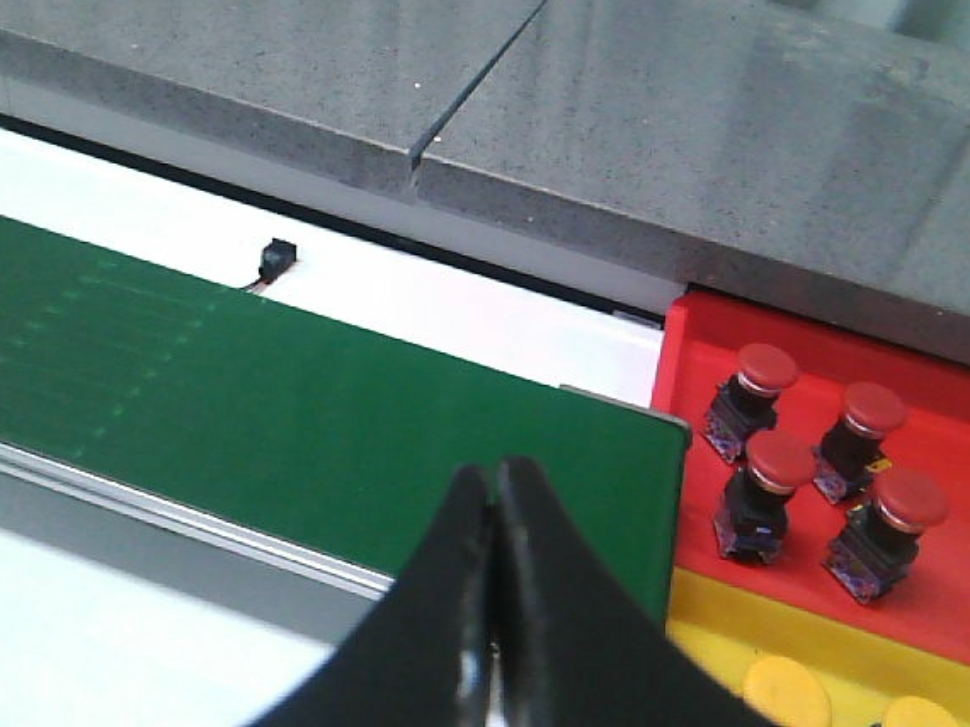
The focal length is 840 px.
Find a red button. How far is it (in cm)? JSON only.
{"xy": [764, 365], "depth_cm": 50.9}
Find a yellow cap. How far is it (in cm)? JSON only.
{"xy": [780, 688], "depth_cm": 35.5}
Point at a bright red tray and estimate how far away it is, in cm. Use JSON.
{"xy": [965, 606], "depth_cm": 48.4}
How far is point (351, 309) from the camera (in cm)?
61.2
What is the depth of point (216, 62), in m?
0.673
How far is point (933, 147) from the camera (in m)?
0.776
